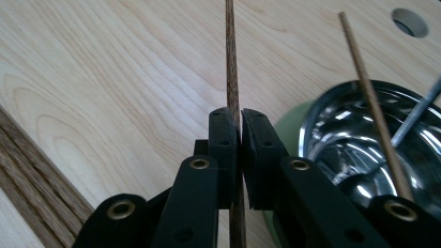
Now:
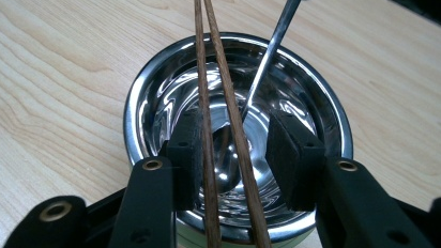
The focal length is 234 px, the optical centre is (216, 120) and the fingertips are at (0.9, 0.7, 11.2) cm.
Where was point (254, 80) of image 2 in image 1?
[395, 133]
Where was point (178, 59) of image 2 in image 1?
[338, 99]
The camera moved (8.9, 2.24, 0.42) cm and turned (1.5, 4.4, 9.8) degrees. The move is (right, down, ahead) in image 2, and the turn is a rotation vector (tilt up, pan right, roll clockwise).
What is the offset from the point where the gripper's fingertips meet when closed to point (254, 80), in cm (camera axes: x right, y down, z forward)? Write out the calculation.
In image 1: (395, 133)
Lens distortion: small
Without the rotation = (395, 133) rotated by (-1.5, -4.4, -9.8) degrees = (368, 111)
Parallax in x = 368 - 254 = 114 px
Pixels from centre = 368 - 216 = 152 px
Depth = (focal length · move right - pixels from centre · move ahead) / parallax = (234 · 8.9 - 152 · 0.42) / 114 = (2082.6 - 63.84) / 114 = 2018.76 / 114 = 17.7 cm
Right of the camera = (x - centre x) · depth / focal length = (254 - 216) · 17.7 / 234 = 2.9 cm
Down from the camera = (y - centre y) · depth / focal length = (80 - 120) · 17.7 / 234 = -3.0 cm
Offset = (right, down, depth) - fingertips = (2.9, -3.0, 17.7) - (0.9, 0.7, 11.2) = (2.0, -3.7, 6.5) cm
If I closed now, would that point be between the fingertips? no
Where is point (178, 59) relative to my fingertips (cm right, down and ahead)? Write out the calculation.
In image 1: (338, 99)
Lens distortion: small
Without the rotation = (338, 99) rotated by (-1.5, -4.4, -9.8) degrees = (311, 88)
Parallax in x = 311 - 178 = 133 px
Pixels from centre = 311 - 216 = 95 px
Depth = (focal length · move right - pixels from centre · move ahead) / parallax = (234 · 8.9 - 95 · 0.42) / 133 = (2082.6 - 39.9) / 133 = 2042.7 / 133 = 15.4 cm
Right of the camera = (x - centre x) · depth / focal length = (178 - 216) · 15.4 / 234 = -2.5 cm
Down from the camera = (y - centre y) · depth / focal length = (59 - 120) · 15.4 / 234 = -4.0 cm
Offset = (right, down, depth) - fingertips = (-2.5, -4.0, 15.4) - (0.9, 0.7, 11.2) = (-3.4, -4.7, 4.2) cm
If I closed now, would that point be between the fingertips? no
